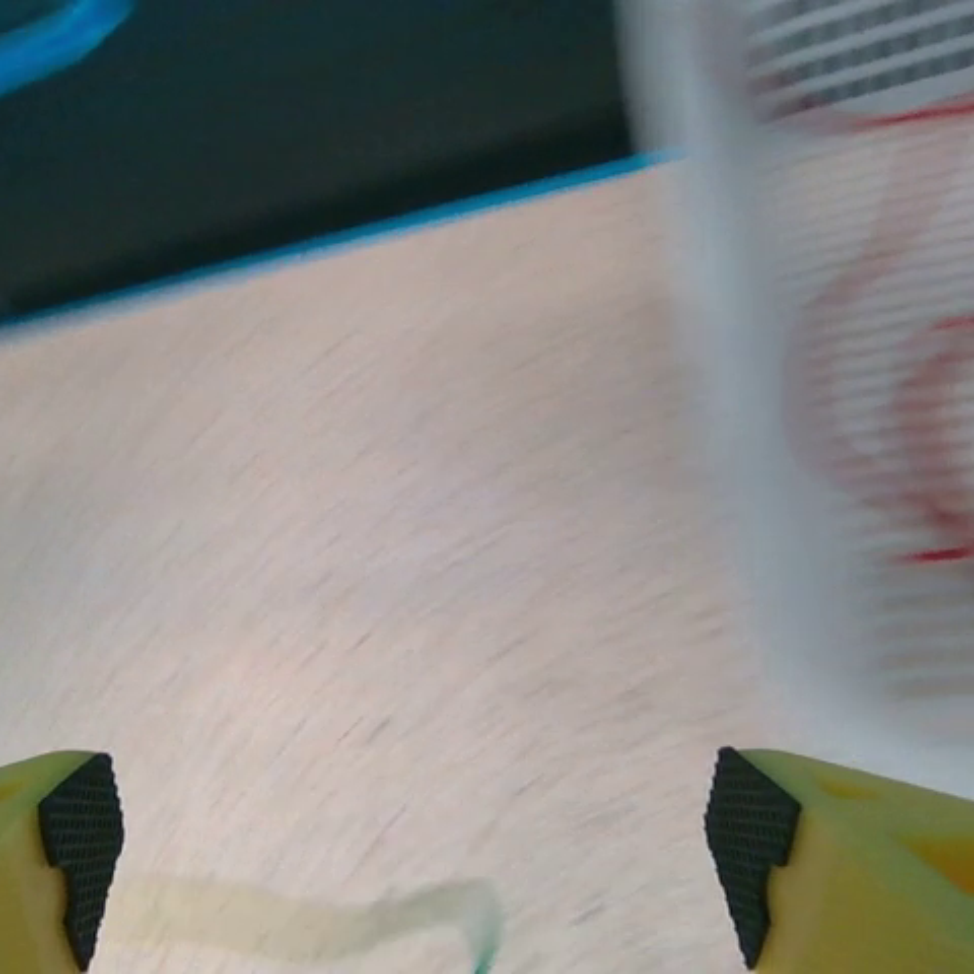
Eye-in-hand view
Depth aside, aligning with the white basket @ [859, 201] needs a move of 19.8 cm right and 3.5 cm up.
